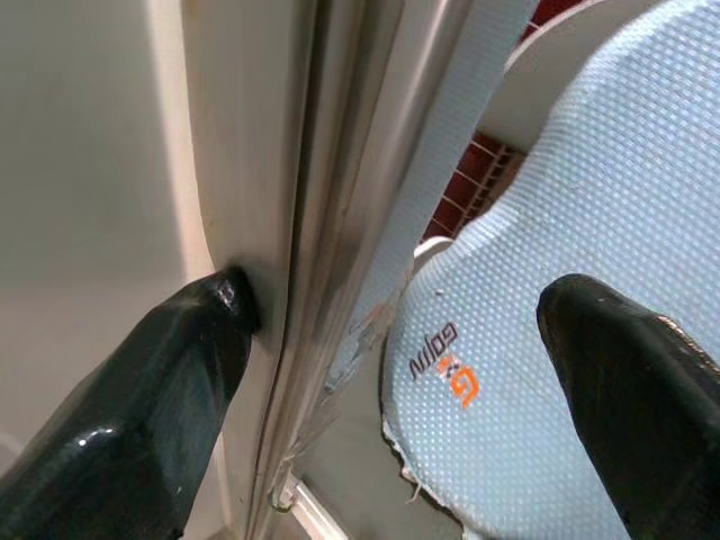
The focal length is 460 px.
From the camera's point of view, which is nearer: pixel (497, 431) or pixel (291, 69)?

pixel (291, 69)

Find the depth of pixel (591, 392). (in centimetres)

8.3 cm

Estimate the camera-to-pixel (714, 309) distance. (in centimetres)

31.2 cm

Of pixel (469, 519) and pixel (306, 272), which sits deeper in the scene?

pixel (469, 519)

